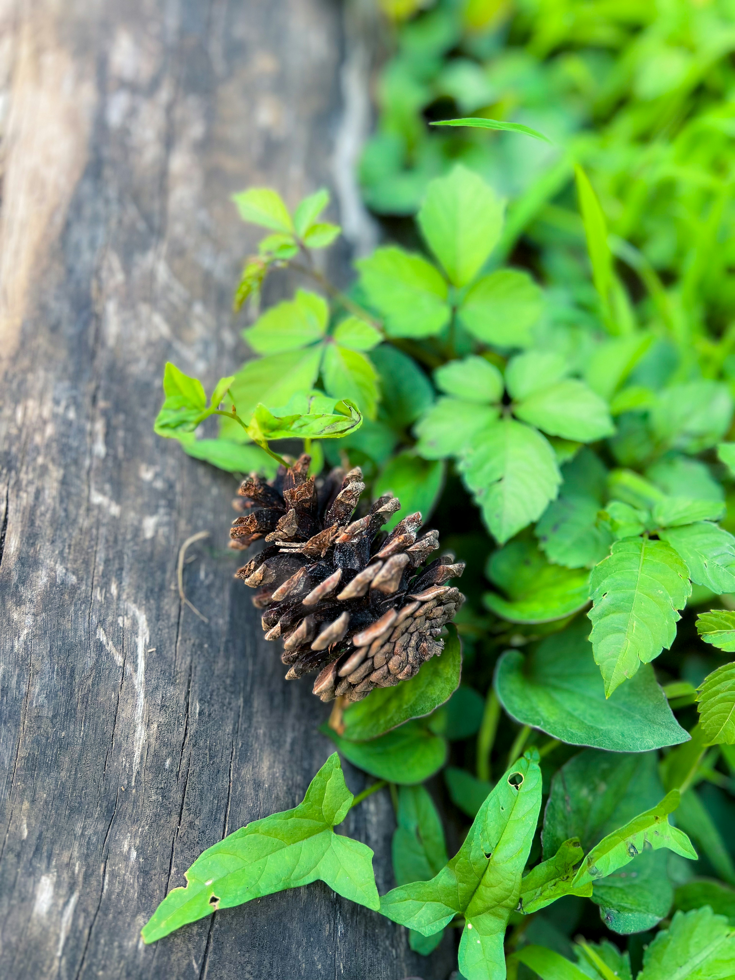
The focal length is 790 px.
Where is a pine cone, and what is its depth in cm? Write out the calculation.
Pixel: (342, 581)
Edges: (254, 475), (416, 671)
Size in the image = sqrt((416 - 254)^2 + (671 - 475)^2) = 254 px
True size ≈ 6.0 cm
Distance = focal length * true size / size in the image = 790 * 6.0 / 254 = 18.7 cm
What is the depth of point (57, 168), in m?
0.253
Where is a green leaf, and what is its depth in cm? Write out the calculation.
Pixel: (275, 858)
Edges: (142, 931), (352, 800)
Size in the image = sqrt((352 - 142)^2 + (931 - 800)^2) = 248 px
True size ≈ 5.5 cm
Distance = focal length * true size / size in the image = 790 * 5.5 / 248 = 17.5 cm
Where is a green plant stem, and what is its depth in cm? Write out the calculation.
Pixel: (487, 734)
Edges: (481, 778), (491, 685)
Size in the image = sqrt((491 - 481)^2 + (778 - 685)^2) = 94 px
True size ≈ 2.7 cm
Distance = focal length * true size / size in the image = 790 * 2.7 / 94 = 22.7 cm
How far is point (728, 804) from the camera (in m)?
0.266
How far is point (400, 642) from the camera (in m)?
0.180
